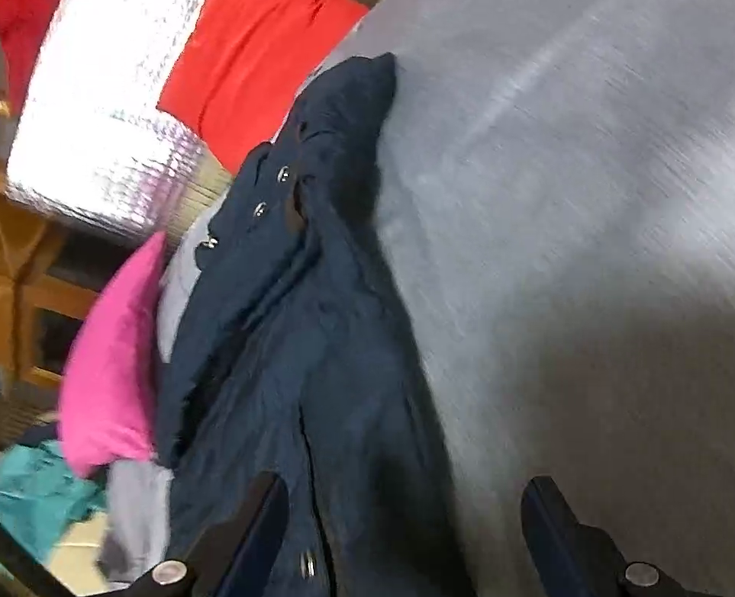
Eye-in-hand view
**Question:** Estimate how far from the lens the spot at pixel (597, 287) is.
**Answer:** Around 0.132 meters

**Question:** Could you estimate how far the spot at pixel (552, 166) is from the camera?
**Answer:** Around 0.173 meters

**Question:** Need the closer of the spot at pixel (140, 271) and the spot at pixel (386, 508) to the camera.
**Answer:** The spot at pixel (386, 508)

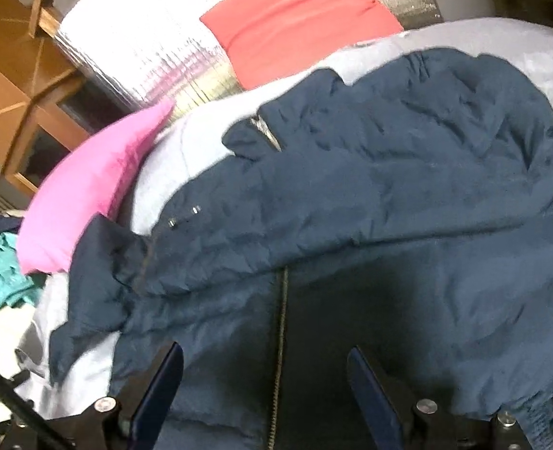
**Question:** Estimate how far from the lens the spot at pixel (248, 68) is.
**Answer:** Around 0.616 meters

**Question:** Could you estimate how far the spot at pixel (340, 327) is from the camera?
**Answer:** Around 0.159 meters

**Question:** Need the closer of the spot at pixel (415, 424) and the spot at pixel (264, 347) to the camera.
**Answer:** The spot at pixel (415, 424)

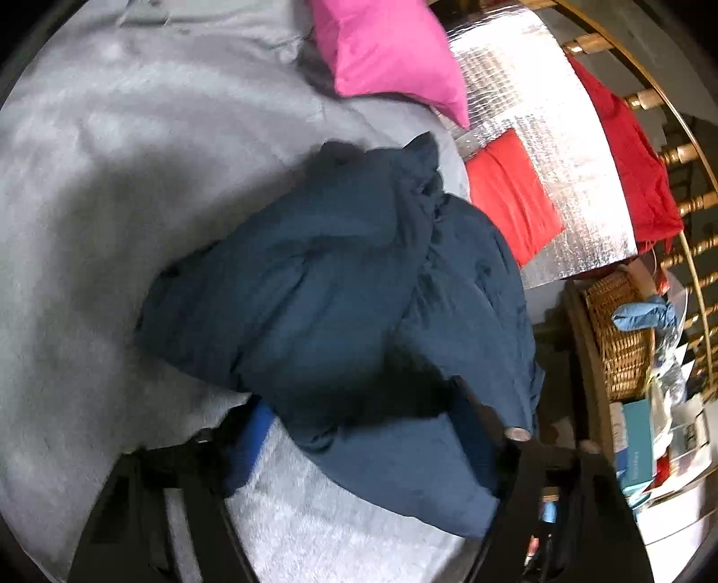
**Question:** Estimate how far from the lens the spot at pixel (418, 402) is.
**Answer:** Around 0.115 meters

**Question:** Could you estimate how far the spot at pixel (263, 516) is from the camera?
**Answer:** Around 0.099 meters

**Question:** Need the closer of the spot at pixel (243, 313) and the spot at pixel (414, 374) to the camera.
**Answer:** The spot at pixel (243, 313)

